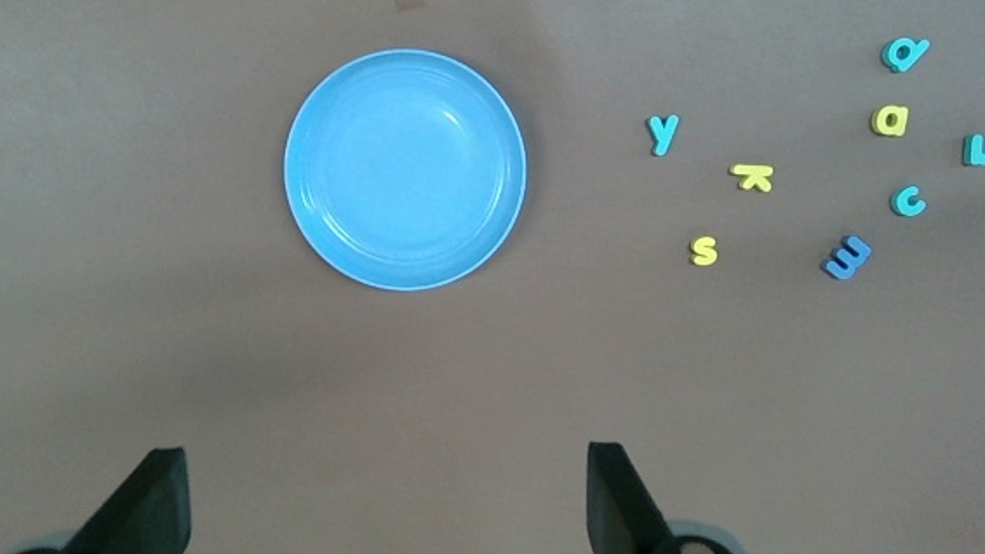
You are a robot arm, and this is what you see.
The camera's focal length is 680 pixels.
Looking down the gripper's axis, how far ahead of the tips is the blue plate near (406,147) in cm? -> 41.2 cm
Is the robot's tool lined up with the blue plate near (406,147), allowing 3.5 cm of error? -> no
